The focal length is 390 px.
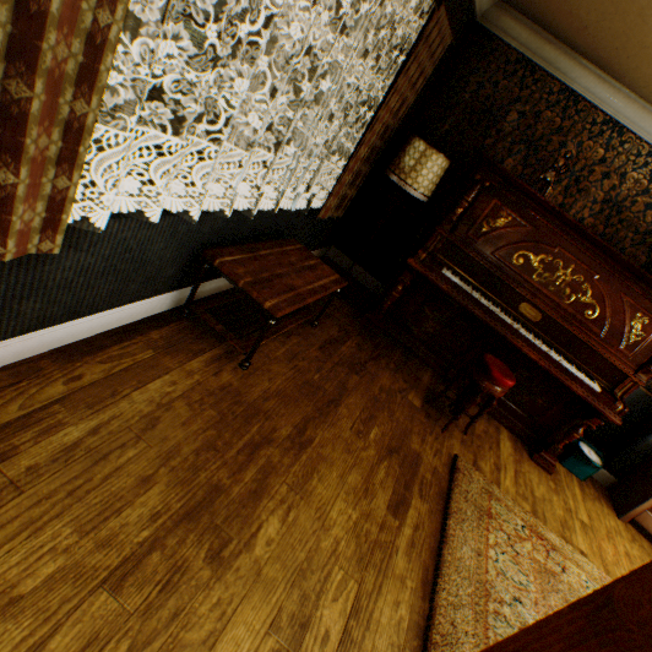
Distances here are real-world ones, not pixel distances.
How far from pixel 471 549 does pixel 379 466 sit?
787mm

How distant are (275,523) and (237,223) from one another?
76.8 inches

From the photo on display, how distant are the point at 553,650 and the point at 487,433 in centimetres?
353

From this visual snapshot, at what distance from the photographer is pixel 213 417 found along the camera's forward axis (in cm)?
231

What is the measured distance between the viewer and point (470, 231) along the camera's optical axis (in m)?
3.80

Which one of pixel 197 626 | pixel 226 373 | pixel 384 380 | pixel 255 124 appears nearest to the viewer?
pixel 197 626

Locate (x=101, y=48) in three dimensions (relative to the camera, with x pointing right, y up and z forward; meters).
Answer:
(-0.66, 0.82, 1.22)

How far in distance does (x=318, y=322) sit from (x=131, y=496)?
7.28 ft

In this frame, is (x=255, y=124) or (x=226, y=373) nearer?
(x=255, y=124)

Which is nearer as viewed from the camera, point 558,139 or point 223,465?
point 223,465

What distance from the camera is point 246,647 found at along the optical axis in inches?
60.5

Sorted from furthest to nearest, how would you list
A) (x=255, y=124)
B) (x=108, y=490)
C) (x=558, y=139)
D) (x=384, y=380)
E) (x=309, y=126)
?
(x=558, y=139)
(x=384, y=380)
(x=309, y=126)
(x=255, y=124)
(x=108, y=490)

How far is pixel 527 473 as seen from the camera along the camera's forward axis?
3741 millimetres

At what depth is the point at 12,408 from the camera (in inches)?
70.6

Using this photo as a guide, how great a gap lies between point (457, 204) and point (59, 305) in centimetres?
339

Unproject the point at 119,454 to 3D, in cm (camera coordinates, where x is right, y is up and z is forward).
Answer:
(-95, -60, 187)

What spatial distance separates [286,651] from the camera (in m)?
1.59

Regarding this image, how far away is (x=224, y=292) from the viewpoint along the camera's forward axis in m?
3.37

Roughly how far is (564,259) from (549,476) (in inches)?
88.1

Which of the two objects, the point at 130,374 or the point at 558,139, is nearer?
the point at 130,374

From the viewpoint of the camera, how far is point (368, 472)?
261 centimetres

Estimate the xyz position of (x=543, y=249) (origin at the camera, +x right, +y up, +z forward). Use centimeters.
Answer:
(209, 73, 363)

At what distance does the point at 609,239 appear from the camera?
4065 millimetres
